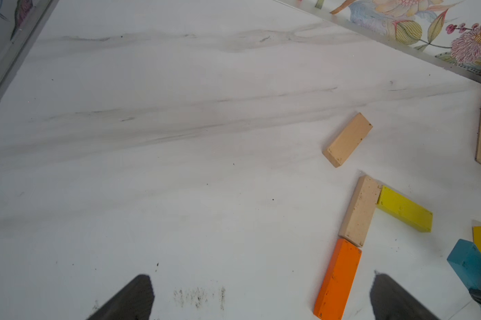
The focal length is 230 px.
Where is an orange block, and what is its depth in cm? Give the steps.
Pixel: (342, 268)
Edge pixels: (324, 278), (351, 287)
Span in pixels = √((351 − 324)² + (287 − 278)²) = 28 px
Real span ≈ 3.4 cm
Distance = focal length × real span / span in pixels = 230 × 3.4 / 28 = 27.9 cm
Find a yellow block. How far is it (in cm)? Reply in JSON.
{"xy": [394, 204], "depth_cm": 32.1}
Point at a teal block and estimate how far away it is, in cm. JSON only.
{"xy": [468, 262], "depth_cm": 23.1}
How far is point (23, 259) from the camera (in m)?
0.213
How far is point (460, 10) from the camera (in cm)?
41.3
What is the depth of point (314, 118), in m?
0.343
